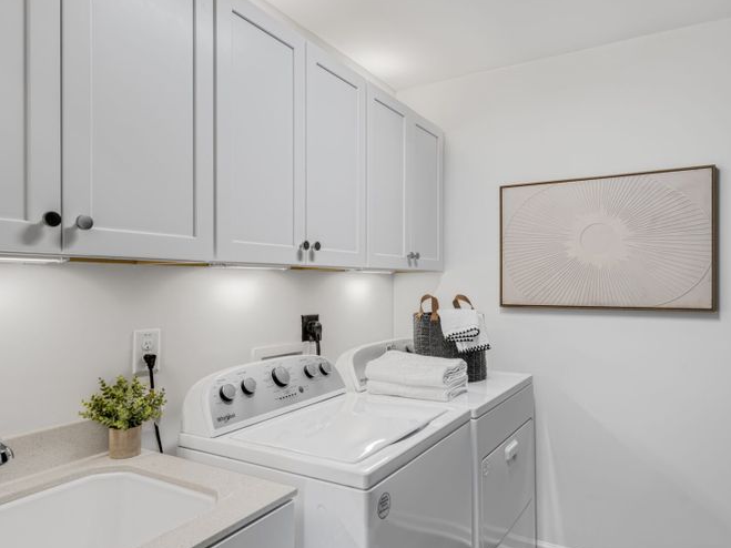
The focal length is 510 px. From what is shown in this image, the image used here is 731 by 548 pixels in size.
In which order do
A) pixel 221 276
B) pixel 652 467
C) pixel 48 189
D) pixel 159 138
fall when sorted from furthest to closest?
1. pixel 652 467
2. pixel 221 276
3. pixel 159 138
4. pixel 48 189

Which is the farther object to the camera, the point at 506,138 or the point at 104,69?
the point at 506,138

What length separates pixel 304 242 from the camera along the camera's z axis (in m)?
1.69

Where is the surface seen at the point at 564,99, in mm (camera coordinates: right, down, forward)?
(940, -823, 2406)

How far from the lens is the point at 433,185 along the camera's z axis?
257 cm

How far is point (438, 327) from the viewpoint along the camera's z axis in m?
2.23

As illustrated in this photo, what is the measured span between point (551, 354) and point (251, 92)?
5.81ft

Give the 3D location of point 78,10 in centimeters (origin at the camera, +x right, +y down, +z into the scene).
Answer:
(-59, -54, 110)

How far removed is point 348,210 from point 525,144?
1100 mm

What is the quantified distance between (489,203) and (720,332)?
3.82 feet

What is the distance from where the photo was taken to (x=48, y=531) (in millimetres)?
1209

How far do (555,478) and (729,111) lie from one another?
178cm

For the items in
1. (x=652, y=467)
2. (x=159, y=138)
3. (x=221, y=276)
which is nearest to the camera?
(x=159, y=138)

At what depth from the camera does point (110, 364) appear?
4.88ft

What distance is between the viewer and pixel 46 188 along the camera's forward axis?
1.04 meters

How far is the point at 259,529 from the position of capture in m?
1.11

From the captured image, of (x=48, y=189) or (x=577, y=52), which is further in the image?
(x=577, y=52)

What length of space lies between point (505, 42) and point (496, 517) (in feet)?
6.59

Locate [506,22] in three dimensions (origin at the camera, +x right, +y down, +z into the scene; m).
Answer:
(0.58, -1.04, 2.13)

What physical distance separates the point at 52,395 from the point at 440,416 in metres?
1.12

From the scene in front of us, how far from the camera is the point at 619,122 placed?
228 cm

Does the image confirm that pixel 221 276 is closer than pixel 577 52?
Yes

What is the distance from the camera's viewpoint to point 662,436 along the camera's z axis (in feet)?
7.09
